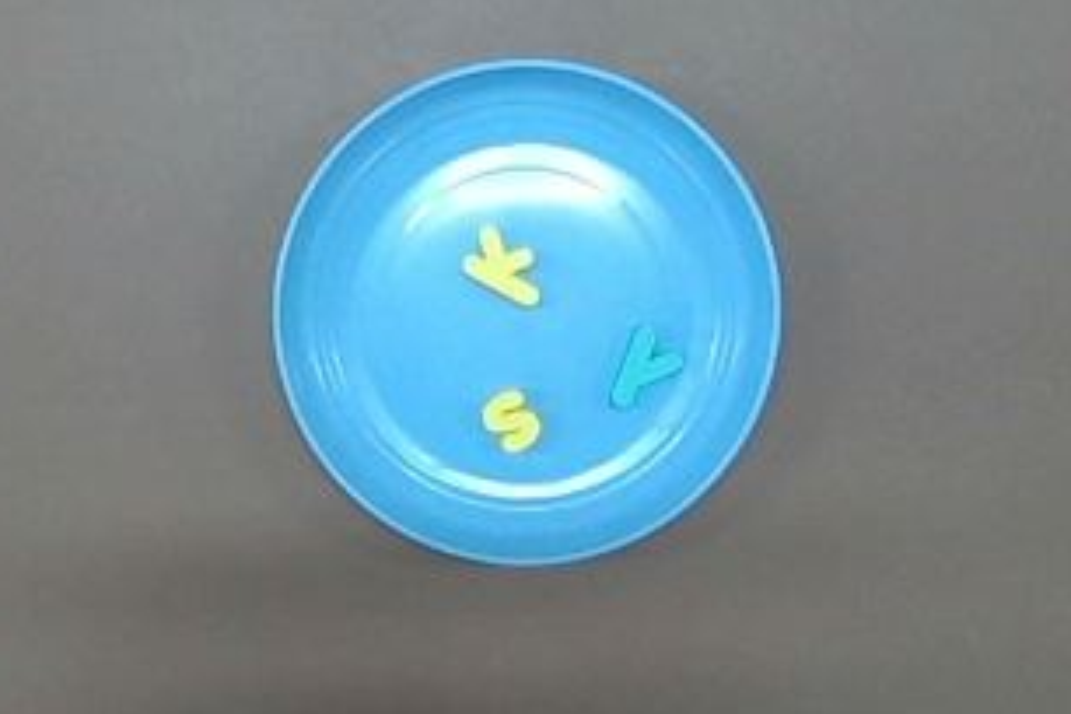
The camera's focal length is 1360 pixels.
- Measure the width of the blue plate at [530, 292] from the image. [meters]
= 0.197
